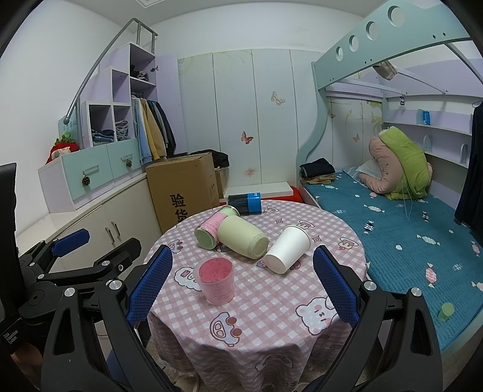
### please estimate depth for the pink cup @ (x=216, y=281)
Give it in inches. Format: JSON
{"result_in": 10.4}

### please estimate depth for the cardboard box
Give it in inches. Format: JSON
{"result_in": 48.7}

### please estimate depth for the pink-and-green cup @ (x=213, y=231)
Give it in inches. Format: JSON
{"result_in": 17.2}

